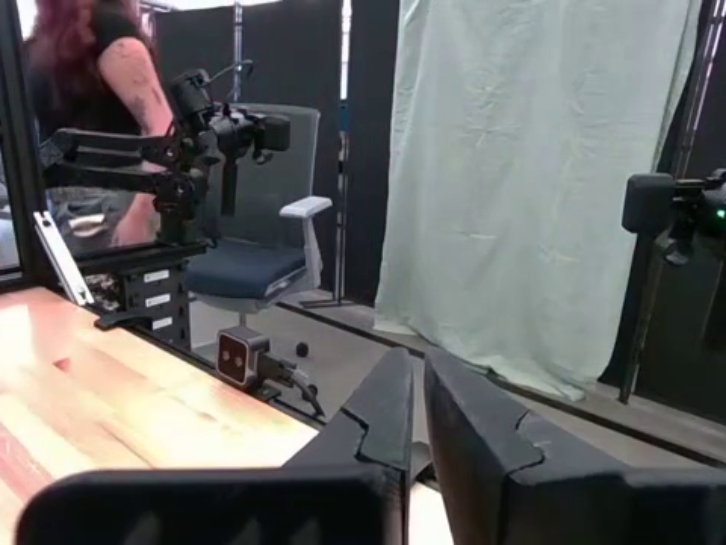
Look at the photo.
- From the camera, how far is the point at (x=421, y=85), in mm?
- 2376mm
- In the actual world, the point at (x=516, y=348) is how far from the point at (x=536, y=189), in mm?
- 743mm
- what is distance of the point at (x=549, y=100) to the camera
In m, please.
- 2.004m
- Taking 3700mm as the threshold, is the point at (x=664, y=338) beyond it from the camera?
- No
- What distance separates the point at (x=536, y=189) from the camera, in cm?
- 211.0cm
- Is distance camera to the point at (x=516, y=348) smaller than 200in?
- Yes
